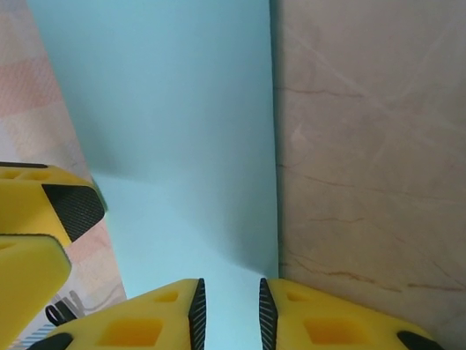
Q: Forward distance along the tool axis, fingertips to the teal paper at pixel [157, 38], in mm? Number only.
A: 18
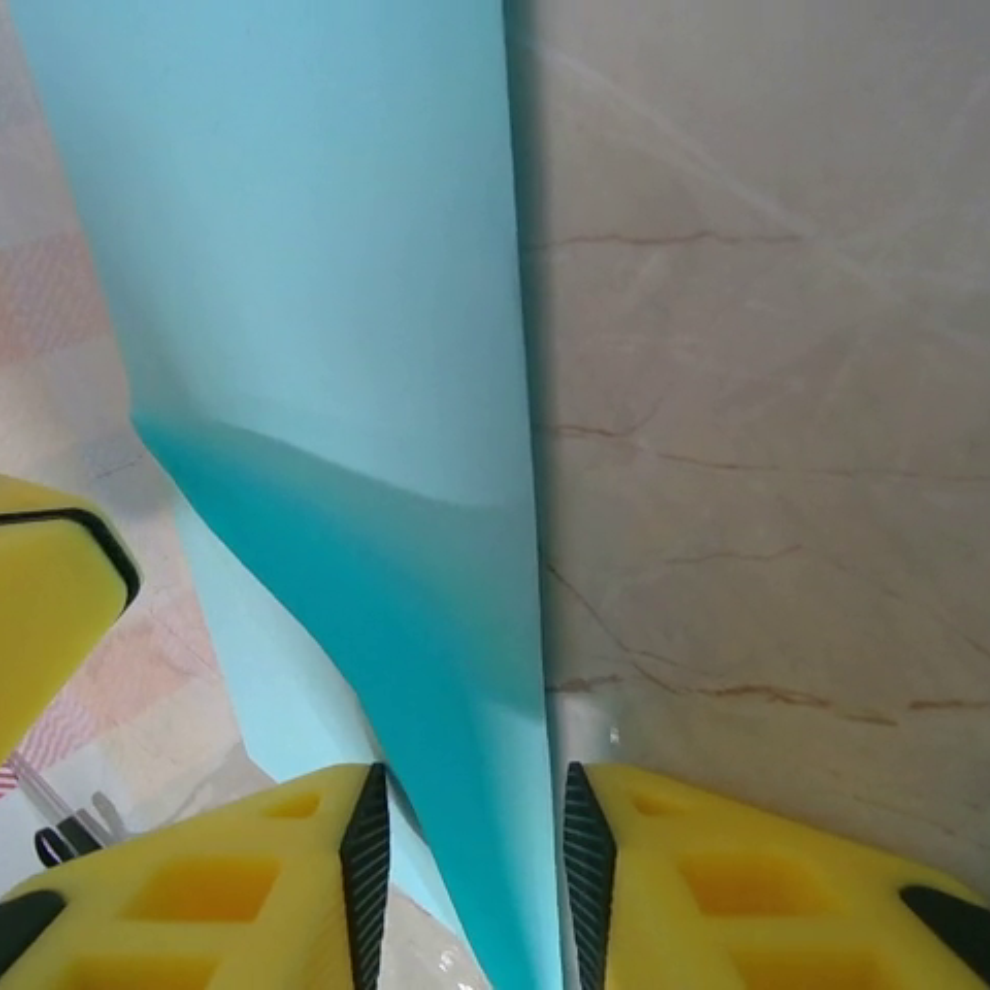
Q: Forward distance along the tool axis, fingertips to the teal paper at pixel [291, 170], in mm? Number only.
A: 27
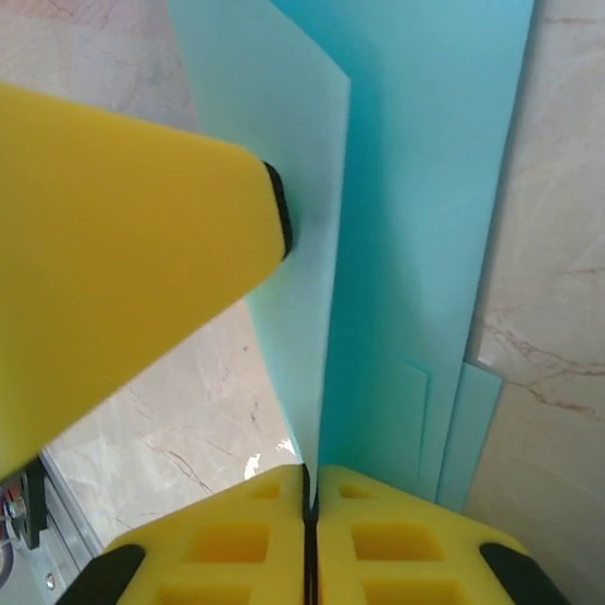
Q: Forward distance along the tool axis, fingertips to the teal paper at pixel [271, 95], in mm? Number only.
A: 37
